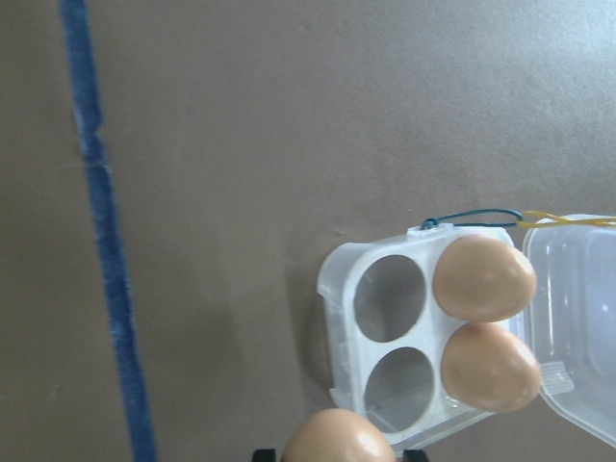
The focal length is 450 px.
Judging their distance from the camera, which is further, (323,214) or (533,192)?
(533,192)

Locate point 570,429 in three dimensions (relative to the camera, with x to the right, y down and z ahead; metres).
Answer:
(0.190, 0.142, 0.323)

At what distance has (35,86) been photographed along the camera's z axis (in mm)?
172

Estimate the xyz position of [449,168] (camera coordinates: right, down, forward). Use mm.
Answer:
(82, -38, 260)

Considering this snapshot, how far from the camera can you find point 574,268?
0.234 m

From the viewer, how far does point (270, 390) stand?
22.4cm

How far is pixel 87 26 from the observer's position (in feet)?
0.584

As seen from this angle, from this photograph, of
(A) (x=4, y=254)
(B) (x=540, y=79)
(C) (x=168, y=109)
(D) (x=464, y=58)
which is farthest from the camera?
(B) (x=540, y=79)

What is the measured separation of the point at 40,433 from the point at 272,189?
14.3cm

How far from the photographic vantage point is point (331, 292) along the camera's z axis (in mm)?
214

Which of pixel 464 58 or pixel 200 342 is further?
pixel 464 58

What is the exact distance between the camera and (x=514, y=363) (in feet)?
0.700

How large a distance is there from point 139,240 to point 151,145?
4.1 cm

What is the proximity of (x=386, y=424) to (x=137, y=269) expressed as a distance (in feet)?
0.470

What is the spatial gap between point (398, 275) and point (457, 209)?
0.058 m

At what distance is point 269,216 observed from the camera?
8.52 inches

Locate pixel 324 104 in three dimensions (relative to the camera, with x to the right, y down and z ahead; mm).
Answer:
(8, -65, 224)

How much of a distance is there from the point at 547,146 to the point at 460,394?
172 millimetres

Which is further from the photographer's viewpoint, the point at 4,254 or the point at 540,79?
the point at 540,79

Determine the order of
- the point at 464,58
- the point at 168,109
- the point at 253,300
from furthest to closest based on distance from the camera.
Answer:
the point at 464,58 → the point at 253,300 → the point at 168,109

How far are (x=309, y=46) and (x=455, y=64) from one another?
92mm

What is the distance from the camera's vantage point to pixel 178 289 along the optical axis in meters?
0.201

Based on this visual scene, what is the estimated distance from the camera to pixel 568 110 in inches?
11.68
